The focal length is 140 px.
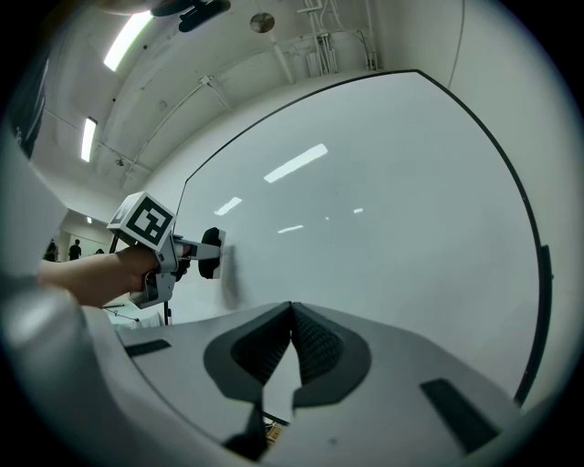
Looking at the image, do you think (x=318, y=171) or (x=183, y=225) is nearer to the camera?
(x=318, y=171)

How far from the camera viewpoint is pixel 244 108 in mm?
1178

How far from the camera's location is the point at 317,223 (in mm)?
228

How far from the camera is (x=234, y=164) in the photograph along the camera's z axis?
0.419 meters

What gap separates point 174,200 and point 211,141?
27.47 inches

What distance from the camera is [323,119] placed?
28.3cm

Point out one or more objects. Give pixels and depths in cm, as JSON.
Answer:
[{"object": "eraser", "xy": [210, 270], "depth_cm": 27.2}, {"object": "whiteboard", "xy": [383, 201], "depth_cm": 18.3}]

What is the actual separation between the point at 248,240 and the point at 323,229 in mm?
168

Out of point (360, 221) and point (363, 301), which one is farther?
point (360, 221)

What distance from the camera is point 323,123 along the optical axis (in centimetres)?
27.9

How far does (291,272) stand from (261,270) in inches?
2.65

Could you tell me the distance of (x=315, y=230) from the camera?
0.227 meters

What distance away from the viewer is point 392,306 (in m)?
0.146

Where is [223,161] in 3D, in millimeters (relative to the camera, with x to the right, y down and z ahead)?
(-280, -283, 478)

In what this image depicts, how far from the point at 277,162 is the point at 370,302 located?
0.337m

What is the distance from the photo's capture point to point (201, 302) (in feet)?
1.127

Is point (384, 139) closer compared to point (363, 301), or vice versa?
point (363, 301)

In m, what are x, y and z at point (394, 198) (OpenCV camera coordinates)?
(0.151, -0.052, 0.176)
